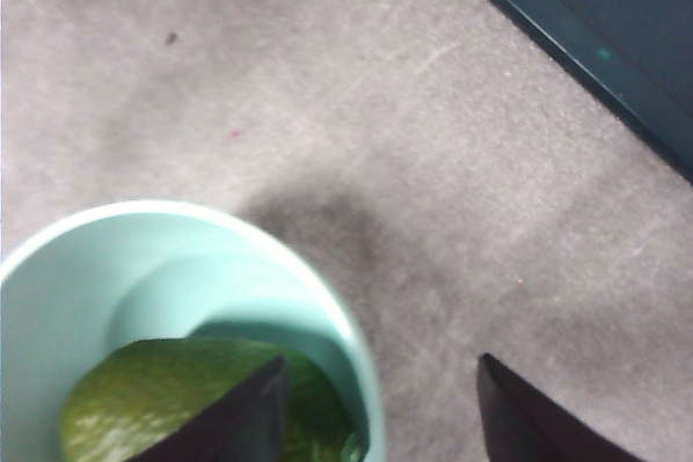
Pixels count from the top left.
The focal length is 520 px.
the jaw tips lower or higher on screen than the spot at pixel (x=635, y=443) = higher
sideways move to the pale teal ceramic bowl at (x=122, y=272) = left: 7.8 centimetres
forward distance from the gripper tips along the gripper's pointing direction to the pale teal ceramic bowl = 4.0 centimetres
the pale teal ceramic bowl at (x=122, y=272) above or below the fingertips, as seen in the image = above
